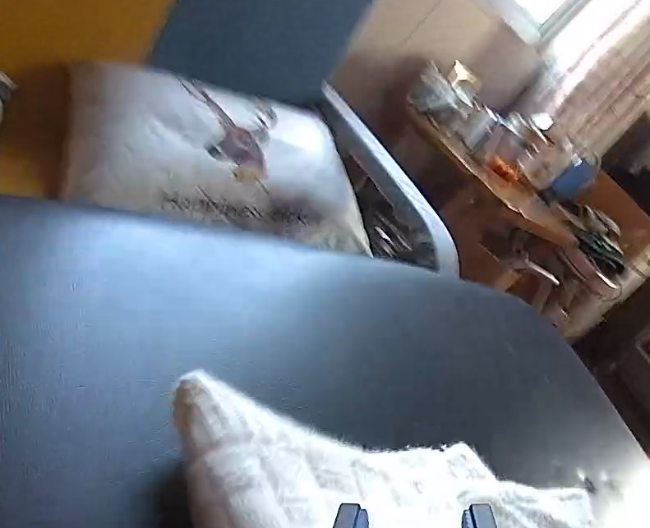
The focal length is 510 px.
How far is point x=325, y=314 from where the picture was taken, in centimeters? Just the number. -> 43.2
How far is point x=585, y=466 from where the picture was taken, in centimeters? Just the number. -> 47.9
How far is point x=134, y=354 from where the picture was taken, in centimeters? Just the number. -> 29.1
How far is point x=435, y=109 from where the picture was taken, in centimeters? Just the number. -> 136.0
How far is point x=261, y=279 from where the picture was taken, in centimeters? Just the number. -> 42.1
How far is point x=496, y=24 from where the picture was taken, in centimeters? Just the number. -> 143.7
